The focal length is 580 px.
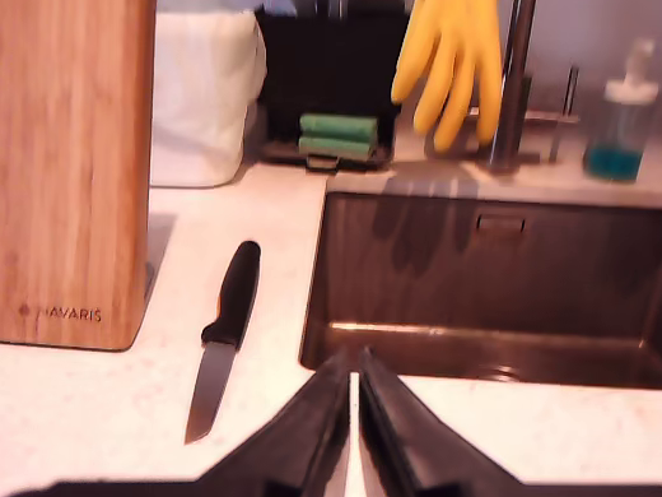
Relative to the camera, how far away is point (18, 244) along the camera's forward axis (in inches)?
13.60

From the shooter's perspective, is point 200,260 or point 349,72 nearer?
point 200,260

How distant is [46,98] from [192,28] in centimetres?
23.8

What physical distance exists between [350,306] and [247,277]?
0.38 metres

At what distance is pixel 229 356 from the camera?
0.35 meters

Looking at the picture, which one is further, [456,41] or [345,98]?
[345,98]

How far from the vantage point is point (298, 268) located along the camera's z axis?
18.34 inches

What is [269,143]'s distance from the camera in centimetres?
74.8

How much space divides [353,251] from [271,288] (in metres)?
0.32

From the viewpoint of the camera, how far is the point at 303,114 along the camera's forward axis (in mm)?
713

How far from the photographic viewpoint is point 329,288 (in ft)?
2.52

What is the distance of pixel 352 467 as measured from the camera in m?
0.28

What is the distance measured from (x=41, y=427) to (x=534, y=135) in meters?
0.69

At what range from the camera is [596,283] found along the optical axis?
2.398 feet

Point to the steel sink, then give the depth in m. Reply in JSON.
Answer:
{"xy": [514, 293], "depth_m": 0.747}

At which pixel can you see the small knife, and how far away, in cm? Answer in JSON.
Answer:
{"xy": [223, 343], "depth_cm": 35.3}

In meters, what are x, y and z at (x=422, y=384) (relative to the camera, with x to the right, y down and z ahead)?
(0.053, 0.078, 0.334)

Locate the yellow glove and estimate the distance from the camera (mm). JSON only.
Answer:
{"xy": [451, 42], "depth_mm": 555}

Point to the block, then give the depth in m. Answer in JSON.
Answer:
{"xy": [41, 126], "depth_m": 0.337}

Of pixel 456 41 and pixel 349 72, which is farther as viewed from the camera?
pixel 349 72

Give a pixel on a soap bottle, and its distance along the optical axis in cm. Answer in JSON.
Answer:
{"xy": [623, 120], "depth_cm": 68.1}

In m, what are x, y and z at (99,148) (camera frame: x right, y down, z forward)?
(-0.133, -0.058, 0.337)
